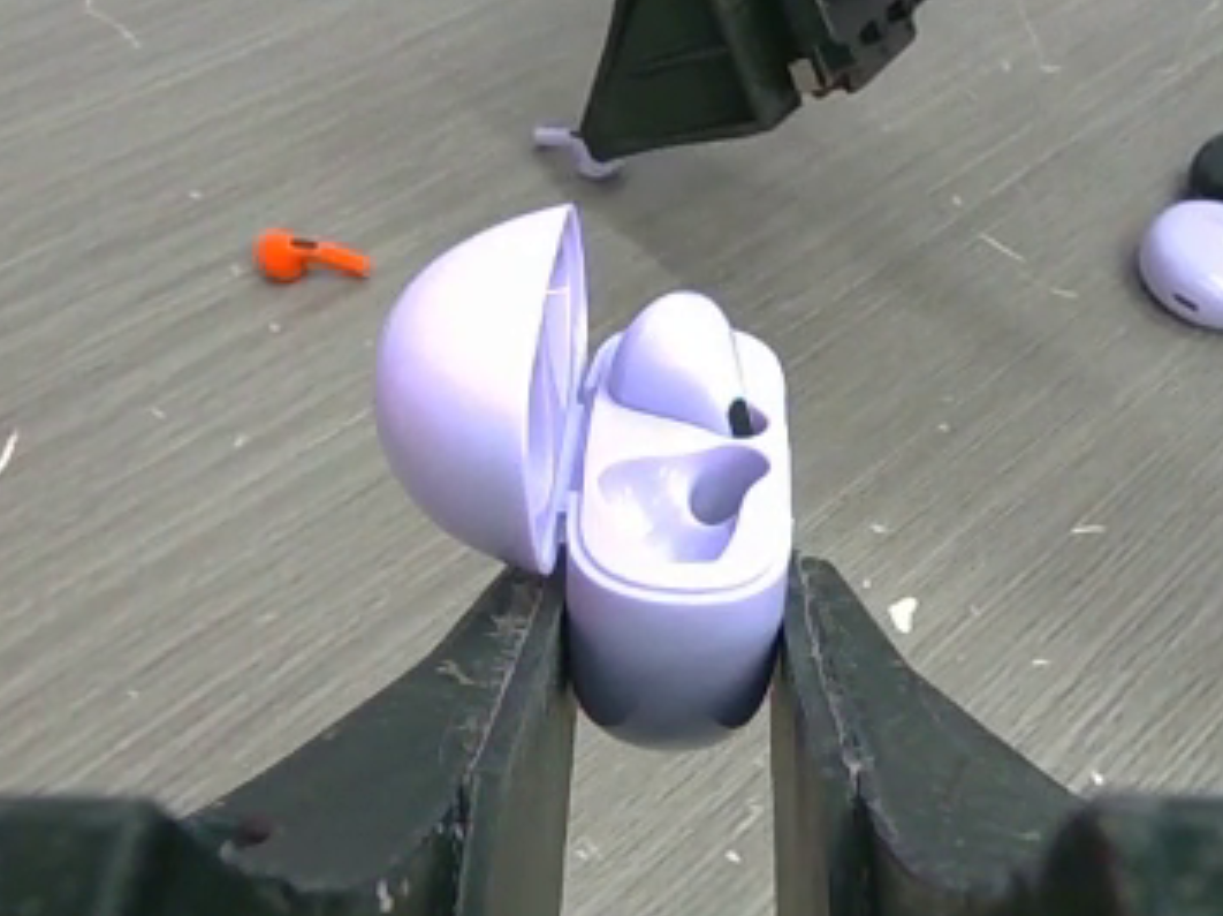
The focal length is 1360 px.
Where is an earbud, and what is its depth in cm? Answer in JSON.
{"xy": [675, 368], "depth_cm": 13.6}
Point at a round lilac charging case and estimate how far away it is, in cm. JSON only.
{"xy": [1214, 264], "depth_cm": 43.2}
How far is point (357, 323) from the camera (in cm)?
40.0
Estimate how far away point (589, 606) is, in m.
0.12
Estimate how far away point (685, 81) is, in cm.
38.2
